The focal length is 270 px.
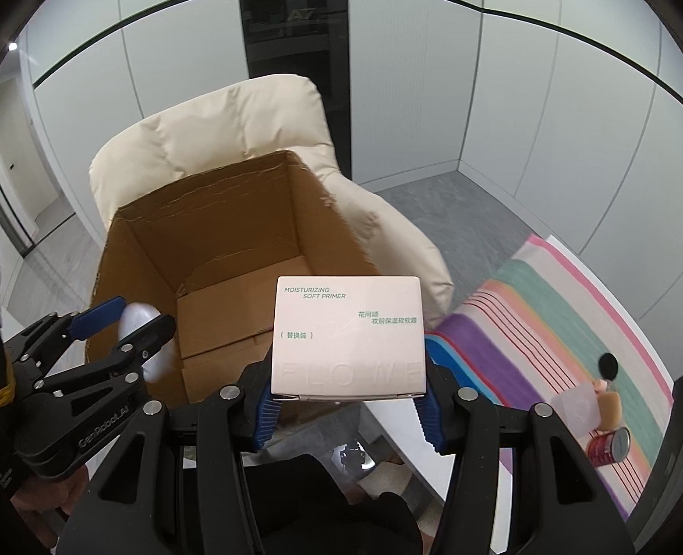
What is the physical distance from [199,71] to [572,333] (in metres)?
1.141

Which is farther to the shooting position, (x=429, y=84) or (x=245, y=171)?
(x=429, y=84)

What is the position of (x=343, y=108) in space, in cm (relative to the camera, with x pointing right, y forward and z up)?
(0.7, 91.4, 66.2)

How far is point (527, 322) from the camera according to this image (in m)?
0.354

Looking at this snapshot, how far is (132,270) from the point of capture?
29.4 centimetres

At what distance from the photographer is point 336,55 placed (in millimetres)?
725

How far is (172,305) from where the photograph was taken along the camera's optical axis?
410 mm

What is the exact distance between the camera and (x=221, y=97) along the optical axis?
0.416m

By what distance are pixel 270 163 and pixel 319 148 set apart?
0.190 m

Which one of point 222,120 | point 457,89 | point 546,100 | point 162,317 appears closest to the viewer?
point 162,317

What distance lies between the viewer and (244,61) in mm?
614

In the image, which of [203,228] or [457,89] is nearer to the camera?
[203,228]

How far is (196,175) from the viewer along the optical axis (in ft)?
1.025

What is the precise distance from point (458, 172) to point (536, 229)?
23.53 inches

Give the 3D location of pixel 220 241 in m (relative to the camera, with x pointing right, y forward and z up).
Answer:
(-0.200, 0.413, 0.059)

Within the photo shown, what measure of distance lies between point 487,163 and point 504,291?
47.31 inches

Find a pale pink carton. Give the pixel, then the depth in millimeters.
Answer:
(349,337), 86 millimeters

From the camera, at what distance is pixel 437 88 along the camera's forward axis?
3.240 feet
